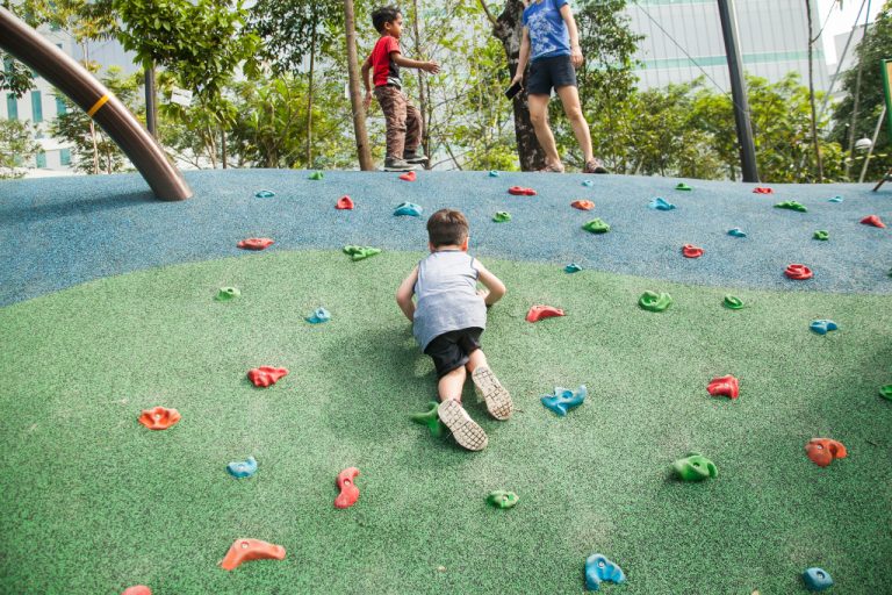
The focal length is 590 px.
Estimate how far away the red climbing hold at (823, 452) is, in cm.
257.6
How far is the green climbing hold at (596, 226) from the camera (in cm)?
483.2
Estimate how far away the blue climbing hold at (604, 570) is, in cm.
209.6
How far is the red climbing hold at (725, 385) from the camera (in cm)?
295.7
